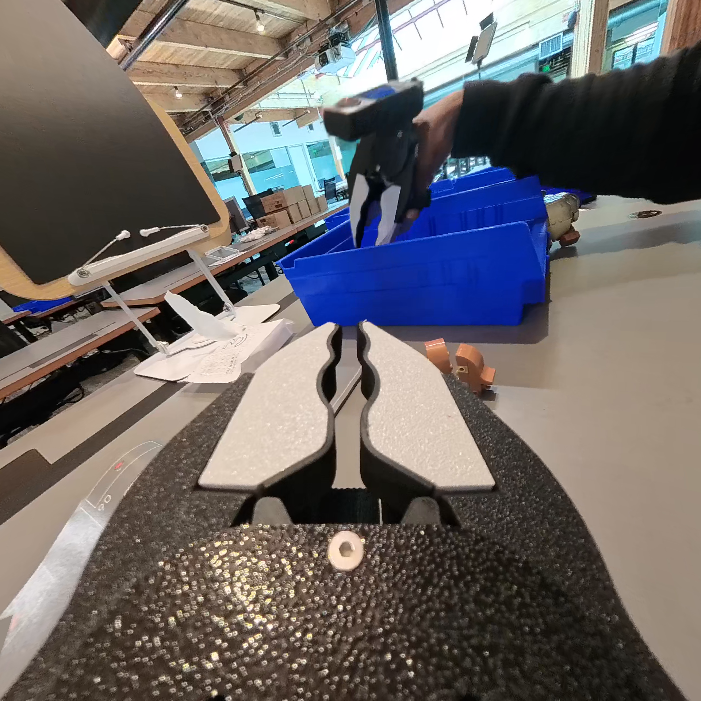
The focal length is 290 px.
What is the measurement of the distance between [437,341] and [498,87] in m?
0.300

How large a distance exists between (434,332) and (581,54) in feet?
20.625

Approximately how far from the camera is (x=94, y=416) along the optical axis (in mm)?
390

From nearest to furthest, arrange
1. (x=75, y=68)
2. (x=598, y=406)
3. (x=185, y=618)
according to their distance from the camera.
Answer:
(x=185, y=618) < (x=598, y=406) < (x=75, y=68)

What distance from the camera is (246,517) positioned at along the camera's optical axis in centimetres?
6.0

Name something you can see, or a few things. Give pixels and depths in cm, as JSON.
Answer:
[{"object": "tabletop", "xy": [606, 379], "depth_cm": 20.8}]

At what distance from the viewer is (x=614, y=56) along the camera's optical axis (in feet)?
13.793

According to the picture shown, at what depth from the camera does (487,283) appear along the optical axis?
27.5 cm

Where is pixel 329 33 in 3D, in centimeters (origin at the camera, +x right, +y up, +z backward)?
(-33.2, 501.3, -465.5)

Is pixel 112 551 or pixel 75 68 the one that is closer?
pixel 112 551

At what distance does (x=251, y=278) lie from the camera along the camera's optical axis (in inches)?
173.14

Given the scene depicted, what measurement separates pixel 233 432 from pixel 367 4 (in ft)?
23.463

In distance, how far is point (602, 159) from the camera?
312 mm

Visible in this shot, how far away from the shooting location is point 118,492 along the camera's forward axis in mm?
201

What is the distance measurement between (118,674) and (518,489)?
2.79 inches

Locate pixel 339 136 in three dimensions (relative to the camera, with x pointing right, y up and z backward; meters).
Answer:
(-0.011, 0.209, -0.288)

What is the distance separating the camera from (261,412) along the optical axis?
0.080 meters

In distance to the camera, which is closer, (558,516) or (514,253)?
(558,516)
